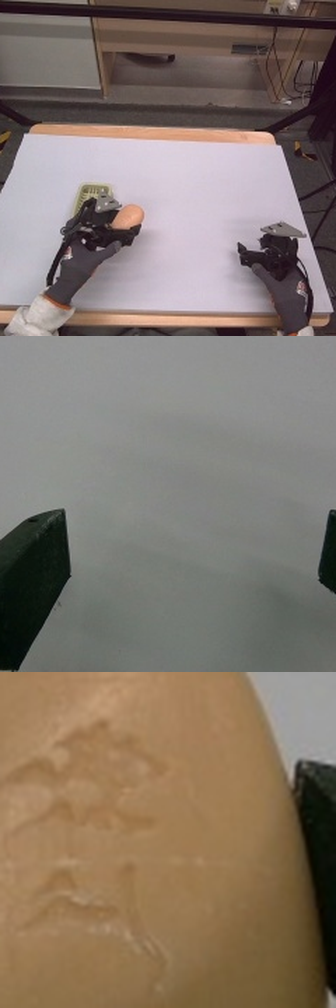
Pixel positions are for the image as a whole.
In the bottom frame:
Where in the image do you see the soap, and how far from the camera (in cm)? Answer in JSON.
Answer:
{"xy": [84, 889], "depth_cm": 7.8}

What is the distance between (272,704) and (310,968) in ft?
0.474

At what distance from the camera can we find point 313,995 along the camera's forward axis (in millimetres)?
89

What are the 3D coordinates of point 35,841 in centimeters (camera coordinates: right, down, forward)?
(-1.4, 0.0, 7.8)

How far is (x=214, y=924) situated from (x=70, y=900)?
0.050 feet

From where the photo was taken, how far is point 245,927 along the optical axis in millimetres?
83

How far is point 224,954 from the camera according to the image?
0.081m

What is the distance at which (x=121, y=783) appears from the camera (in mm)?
83

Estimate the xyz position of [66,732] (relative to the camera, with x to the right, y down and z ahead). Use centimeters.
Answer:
(-1.1, -1.2, 8.3)

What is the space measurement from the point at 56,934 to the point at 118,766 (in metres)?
0.020

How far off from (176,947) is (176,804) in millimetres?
16

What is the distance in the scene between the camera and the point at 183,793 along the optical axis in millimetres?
85

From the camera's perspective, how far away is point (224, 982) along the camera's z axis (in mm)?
80

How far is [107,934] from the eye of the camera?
3.02 inches

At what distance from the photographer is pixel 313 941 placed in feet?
0.298
